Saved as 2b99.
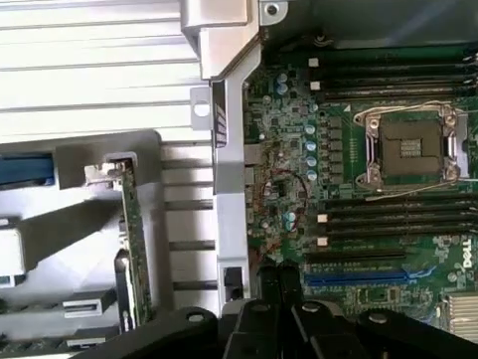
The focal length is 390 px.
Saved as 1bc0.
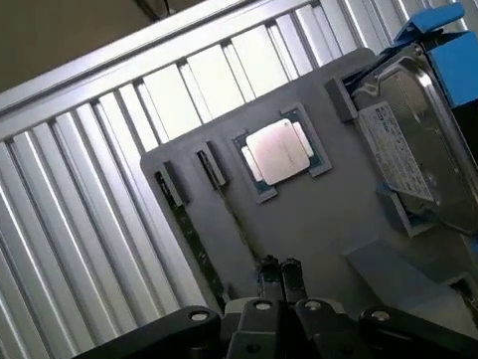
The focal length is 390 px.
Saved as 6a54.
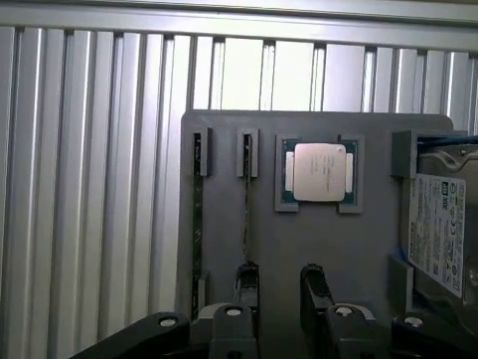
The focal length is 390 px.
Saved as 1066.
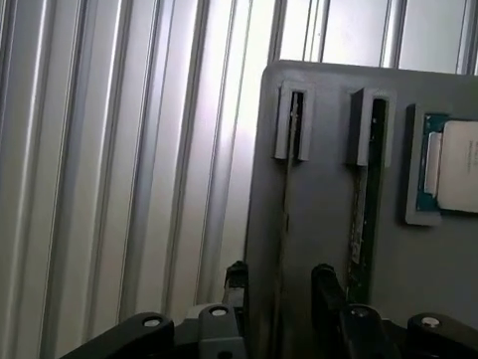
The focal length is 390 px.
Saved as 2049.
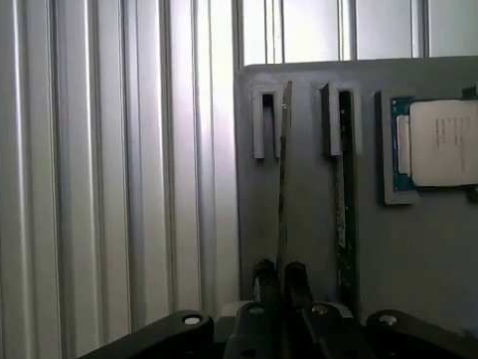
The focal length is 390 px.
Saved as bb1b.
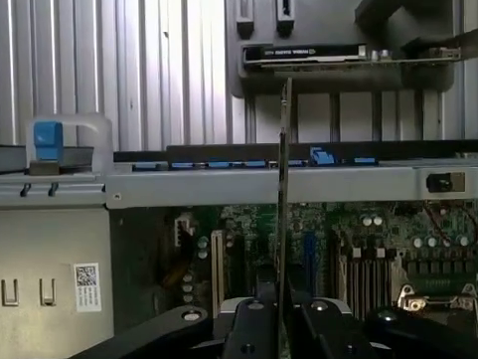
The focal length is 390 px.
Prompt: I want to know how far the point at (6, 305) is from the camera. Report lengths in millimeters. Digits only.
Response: 209

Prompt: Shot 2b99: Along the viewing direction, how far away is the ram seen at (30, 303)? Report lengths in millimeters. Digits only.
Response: 383

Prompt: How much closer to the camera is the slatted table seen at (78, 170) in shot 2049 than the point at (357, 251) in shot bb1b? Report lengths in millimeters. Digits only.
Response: 123

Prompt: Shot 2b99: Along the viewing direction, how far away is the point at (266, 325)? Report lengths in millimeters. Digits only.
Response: 98

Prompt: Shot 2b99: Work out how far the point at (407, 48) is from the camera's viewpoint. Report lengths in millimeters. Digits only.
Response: 342

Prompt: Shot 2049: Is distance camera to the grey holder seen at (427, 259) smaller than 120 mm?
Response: no

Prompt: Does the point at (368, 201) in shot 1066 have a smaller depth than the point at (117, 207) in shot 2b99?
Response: yes

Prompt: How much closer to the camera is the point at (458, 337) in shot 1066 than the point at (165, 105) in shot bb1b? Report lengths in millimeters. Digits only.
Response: 269

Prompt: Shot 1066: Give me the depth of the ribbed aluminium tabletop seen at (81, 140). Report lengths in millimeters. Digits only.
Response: 207

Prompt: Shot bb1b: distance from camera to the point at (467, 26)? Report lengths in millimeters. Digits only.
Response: 353

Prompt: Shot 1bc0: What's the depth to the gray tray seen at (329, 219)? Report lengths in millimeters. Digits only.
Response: 311

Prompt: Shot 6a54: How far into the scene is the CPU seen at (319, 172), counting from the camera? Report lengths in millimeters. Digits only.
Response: 282

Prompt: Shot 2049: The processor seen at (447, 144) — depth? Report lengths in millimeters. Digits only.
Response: 185

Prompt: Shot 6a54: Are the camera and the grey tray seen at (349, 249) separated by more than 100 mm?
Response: yes

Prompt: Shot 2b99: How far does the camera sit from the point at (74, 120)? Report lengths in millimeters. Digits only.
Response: 379

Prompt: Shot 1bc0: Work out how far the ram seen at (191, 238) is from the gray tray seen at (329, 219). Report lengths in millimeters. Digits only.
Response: 110

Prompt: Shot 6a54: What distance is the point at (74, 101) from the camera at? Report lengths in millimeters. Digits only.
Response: 309

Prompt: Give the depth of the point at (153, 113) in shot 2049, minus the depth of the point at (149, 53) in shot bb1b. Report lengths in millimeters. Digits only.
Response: -145

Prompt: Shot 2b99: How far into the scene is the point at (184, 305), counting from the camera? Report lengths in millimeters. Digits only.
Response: 386

